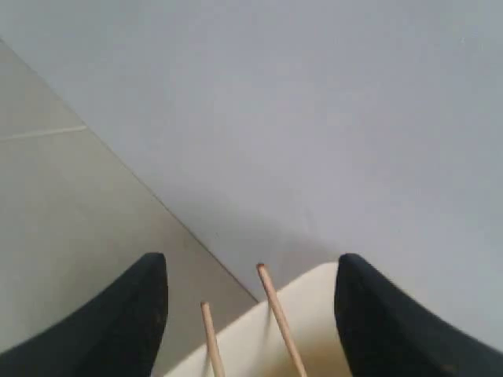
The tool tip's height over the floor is 11.1 inches.
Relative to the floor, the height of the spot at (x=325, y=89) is 10.7 inches.
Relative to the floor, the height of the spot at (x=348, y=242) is 6.0 inches.
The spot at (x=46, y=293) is 0.0 inches above the floor.
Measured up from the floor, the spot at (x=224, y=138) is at 6.6 inches.
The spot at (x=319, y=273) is 5.5 inches above the floor.
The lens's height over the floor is 14.7 inches.
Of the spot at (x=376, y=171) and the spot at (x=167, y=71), the spot at (x=167, y=71) is lower.
